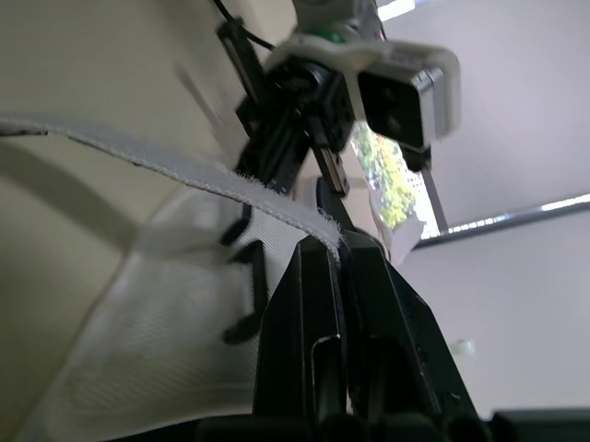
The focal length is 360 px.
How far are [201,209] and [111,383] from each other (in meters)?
0.085

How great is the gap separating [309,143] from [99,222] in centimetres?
11.5

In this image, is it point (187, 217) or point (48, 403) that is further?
point (187, 217)

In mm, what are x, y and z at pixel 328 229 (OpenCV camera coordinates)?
(8, 1, 83)

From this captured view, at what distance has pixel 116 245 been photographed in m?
0.154

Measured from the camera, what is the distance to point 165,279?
0.150 m

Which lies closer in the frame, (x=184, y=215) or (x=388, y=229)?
(x=184, y=215)

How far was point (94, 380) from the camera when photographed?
11.3cm

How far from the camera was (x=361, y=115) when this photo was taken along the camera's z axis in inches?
7.83

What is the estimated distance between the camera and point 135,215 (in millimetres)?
165

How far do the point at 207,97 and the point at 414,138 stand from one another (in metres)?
0.150

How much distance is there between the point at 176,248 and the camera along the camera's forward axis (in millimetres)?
161

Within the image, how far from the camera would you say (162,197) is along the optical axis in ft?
0.574

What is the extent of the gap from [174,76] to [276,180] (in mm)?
102

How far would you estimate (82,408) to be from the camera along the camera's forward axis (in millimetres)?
107

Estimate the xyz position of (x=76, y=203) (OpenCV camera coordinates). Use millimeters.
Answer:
(-86, -9, 141)
